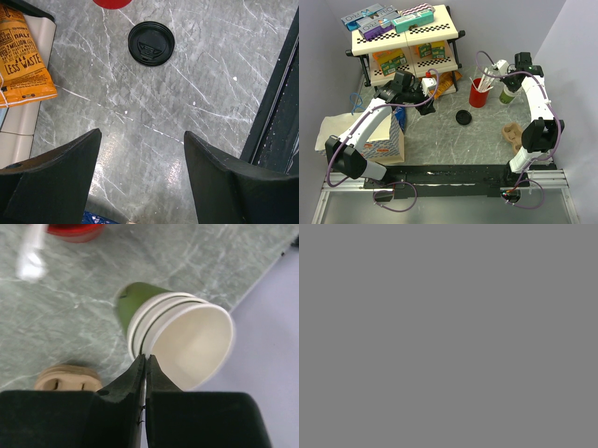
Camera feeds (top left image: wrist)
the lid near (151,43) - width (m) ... 0.092
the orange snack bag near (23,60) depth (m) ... 0.314
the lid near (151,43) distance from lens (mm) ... 370
